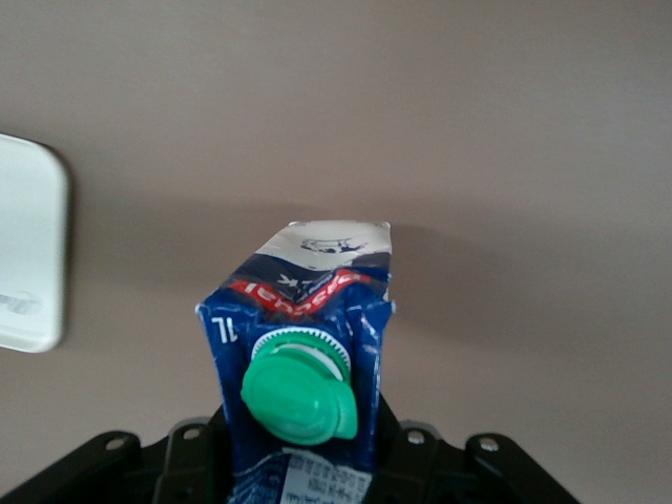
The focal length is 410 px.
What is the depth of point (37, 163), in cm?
36.4
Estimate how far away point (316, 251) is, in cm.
19.9
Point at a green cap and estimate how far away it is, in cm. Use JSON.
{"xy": [298, 399], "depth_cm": 11.0}
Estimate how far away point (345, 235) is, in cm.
25.0
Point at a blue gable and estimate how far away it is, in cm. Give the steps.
Pixel: (305, 299)
Edge pixels: (214, 362), (380, 362)
Span in pixels = 380 - 214 = 166 px
Physical span ≈ 4.8 cm
Distance from the camera = focal length × physical span / span in pixels = 410 × 4.8 / 166 = 11.9 cm
